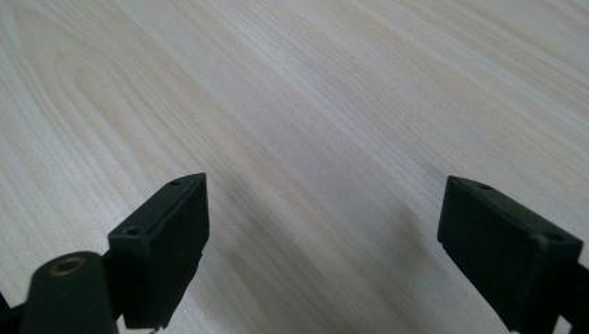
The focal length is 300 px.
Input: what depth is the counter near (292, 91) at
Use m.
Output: Approx. 0.132m.
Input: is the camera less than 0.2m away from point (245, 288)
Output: Yep.
